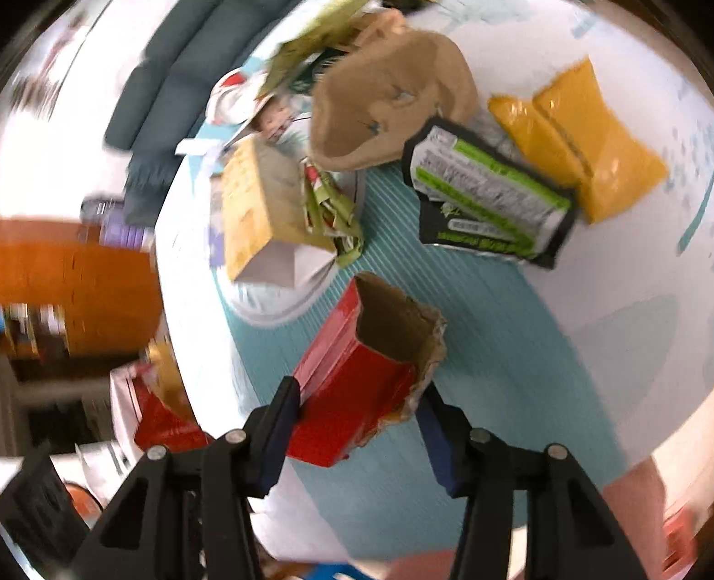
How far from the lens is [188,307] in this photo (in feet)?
1.105

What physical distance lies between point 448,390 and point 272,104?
26.2 centimetres

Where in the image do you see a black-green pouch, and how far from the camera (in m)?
[487,201], 0.101 m

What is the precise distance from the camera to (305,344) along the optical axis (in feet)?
0.663

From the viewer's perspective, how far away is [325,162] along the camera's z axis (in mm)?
143

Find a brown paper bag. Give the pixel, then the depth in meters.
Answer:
[392,100], 0.158 meters

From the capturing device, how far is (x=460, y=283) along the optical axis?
0.143 metres

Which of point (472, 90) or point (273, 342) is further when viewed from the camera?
point (273, 342)

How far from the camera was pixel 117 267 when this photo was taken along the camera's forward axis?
1532 mm

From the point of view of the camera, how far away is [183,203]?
1.301ft

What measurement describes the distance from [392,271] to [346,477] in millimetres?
153

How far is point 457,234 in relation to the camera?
0.432ft

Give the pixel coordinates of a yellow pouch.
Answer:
[583, 146]

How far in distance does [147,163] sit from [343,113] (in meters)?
1.503

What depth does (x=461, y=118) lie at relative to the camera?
0.354 feet

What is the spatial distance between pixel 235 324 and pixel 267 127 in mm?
194

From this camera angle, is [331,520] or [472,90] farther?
[331,520]

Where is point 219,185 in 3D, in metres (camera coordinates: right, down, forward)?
(-0.110, -0.086, 0.195)

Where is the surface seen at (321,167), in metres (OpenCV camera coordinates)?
(-0.020, -0.069, 0.146)
